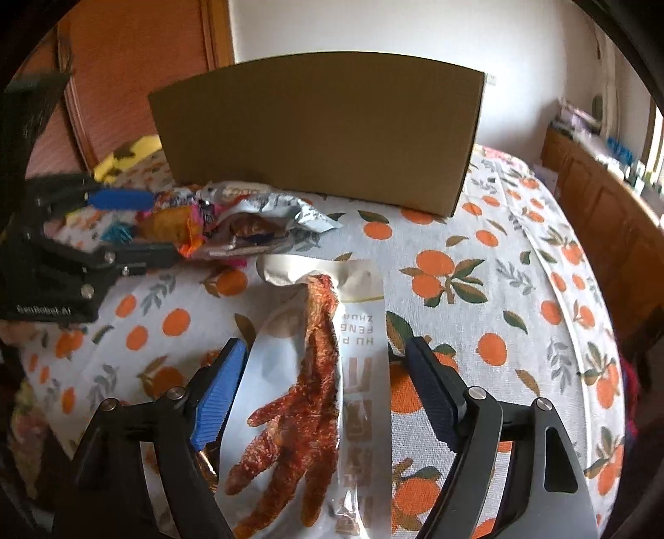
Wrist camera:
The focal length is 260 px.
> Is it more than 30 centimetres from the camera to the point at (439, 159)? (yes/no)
No
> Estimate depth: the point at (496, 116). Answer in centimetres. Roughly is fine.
Its depth is about 130 centimetres.
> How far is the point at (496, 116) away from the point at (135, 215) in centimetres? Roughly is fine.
Estimated: 213 centimetres.
